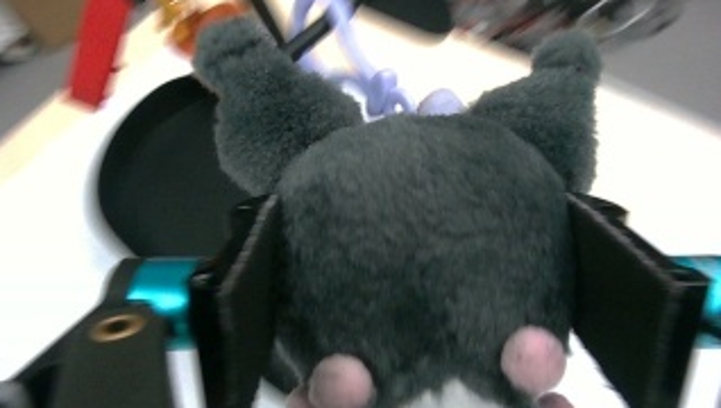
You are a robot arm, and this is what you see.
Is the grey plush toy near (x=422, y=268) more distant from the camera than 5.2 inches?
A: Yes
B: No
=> B
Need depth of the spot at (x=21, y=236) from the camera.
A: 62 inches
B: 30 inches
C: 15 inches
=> C
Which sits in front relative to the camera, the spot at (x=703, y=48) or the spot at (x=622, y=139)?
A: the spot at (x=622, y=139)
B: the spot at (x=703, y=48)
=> A
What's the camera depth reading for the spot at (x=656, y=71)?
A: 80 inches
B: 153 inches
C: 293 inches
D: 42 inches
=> D
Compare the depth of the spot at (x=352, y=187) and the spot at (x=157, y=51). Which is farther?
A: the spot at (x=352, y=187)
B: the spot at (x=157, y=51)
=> B
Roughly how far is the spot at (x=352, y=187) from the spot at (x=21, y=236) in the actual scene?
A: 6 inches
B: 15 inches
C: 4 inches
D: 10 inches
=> B
